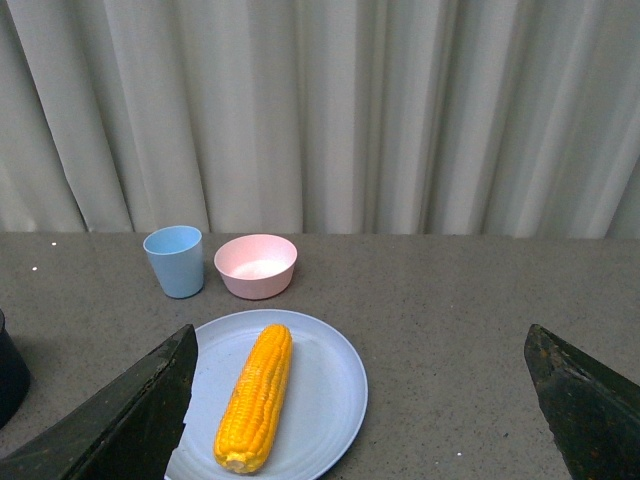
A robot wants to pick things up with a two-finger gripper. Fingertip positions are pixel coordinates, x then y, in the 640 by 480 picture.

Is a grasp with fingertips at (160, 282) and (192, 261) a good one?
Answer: No

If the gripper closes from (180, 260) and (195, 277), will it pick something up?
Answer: Yes

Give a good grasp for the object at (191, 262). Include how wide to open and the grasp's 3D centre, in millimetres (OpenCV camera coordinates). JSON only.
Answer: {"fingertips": [[142, 275], [211, 263]], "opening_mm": 89, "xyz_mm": [-192, 33, 533]}

